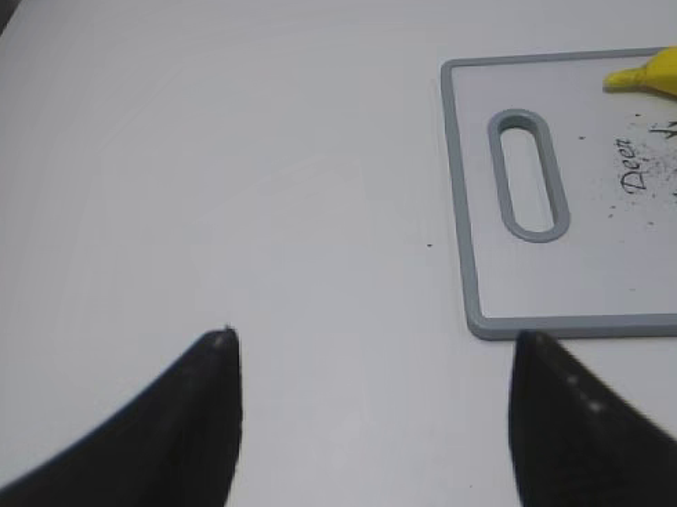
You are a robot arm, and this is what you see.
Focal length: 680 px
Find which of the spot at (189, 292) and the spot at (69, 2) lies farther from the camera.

spot at (69, 2)

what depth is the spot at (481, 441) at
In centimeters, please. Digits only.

34.0

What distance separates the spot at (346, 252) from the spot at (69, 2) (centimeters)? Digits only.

37.4

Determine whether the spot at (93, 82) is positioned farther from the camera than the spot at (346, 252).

yes

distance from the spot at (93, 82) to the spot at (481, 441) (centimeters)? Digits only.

39.2

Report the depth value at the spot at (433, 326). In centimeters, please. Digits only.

37.8

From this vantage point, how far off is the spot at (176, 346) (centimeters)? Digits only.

38.7

